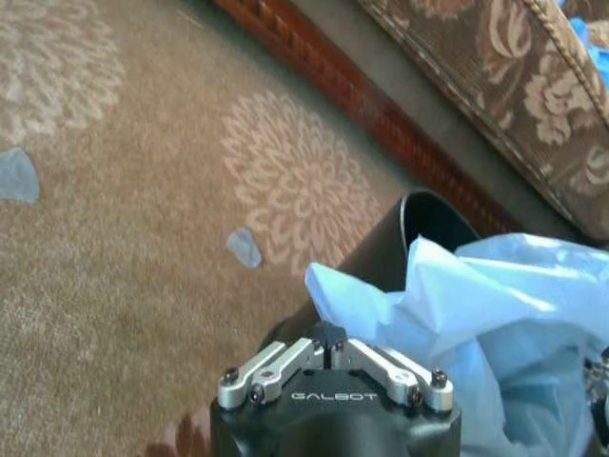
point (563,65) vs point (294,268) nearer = point (294,268)
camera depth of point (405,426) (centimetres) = 11
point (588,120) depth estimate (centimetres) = 72
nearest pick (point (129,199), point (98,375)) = point (98,375)
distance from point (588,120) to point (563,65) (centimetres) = 15
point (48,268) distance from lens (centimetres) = 32
